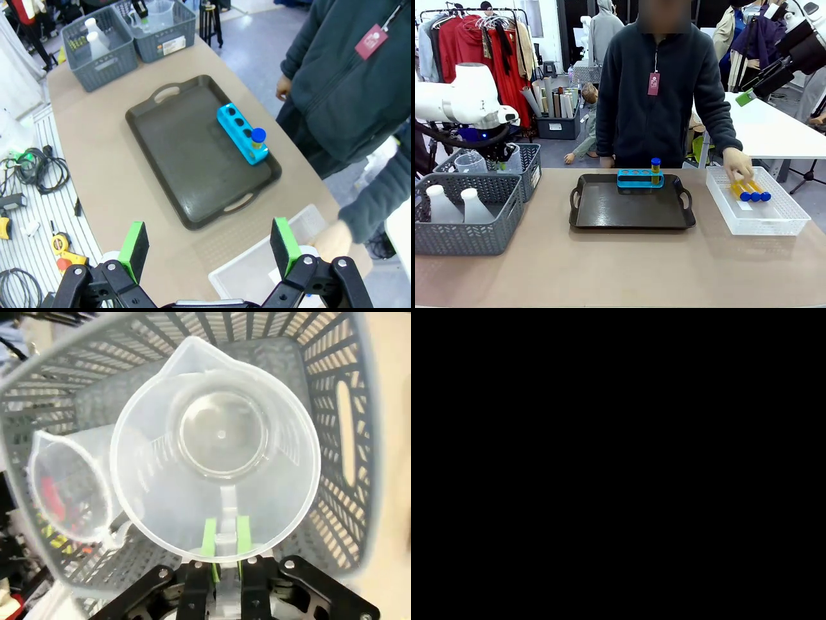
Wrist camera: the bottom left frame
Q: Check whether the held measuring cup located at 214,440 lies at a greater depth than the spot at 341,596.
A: yes
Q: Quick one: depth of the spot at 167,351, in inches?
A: roughly 8.5in
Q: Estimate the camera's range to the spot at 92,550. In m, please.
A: roughly 0.262m
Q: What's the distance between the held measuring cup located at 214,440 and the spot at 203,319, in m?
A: roughly 0.107m
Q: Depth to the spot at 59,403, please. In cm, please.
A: roughly 24.2cm
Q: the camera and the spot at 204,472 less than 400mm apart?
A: yes
